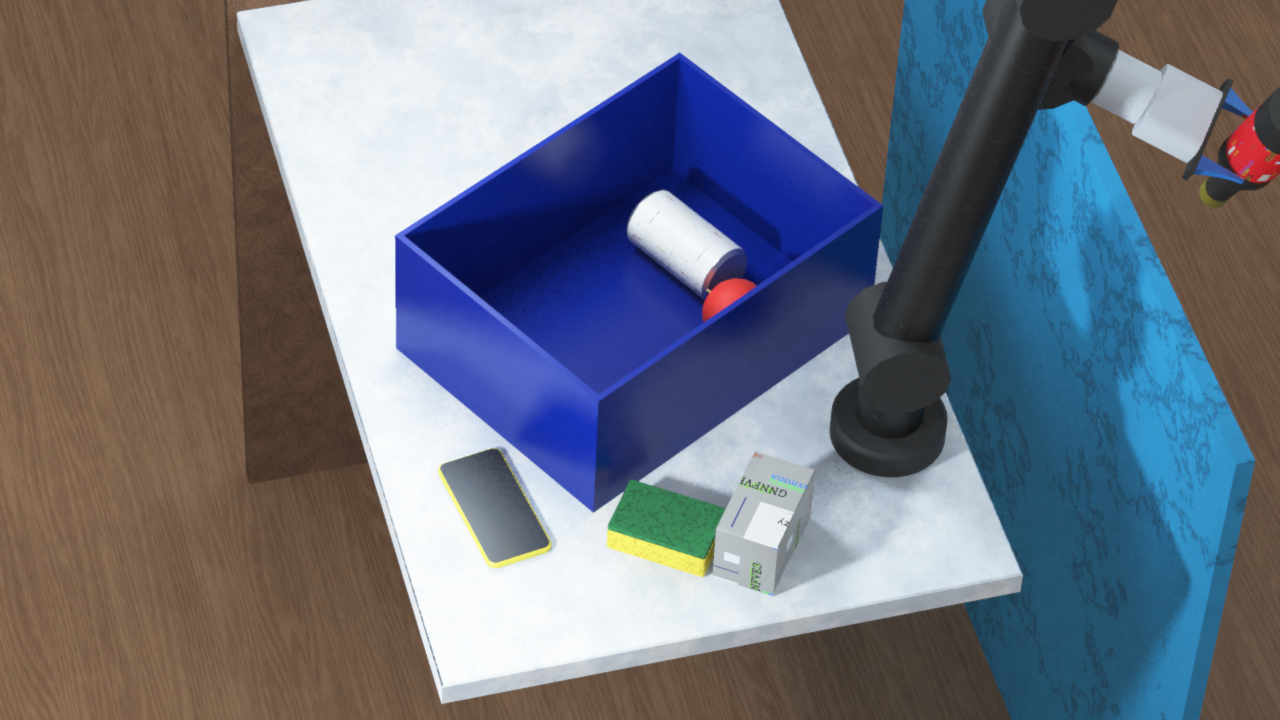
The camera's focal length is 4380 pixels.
Prompt: How far from the camera would you say the bottle @ 1248,154 is (m)?
Response: About 4.20 metres from the camera.

Prompt: I want to know how far the sponge @ 665,528 is from the camera. (in m)
Response: The camera is 4.35 metres from the sponge @ 665,528.

Prompt: Depth of the can @ 684,243 from the viewer (m)?
Response: Depth: 4.58 metres.

Prompt: What's the depth of the phone @ 494,508 in this frame (m)?
Response: 4.40 metres.

Prompt: Which is closer: the surface at 343,346, the surface at 611,680?
Response: The surface at 343,346 is closer to the camera.

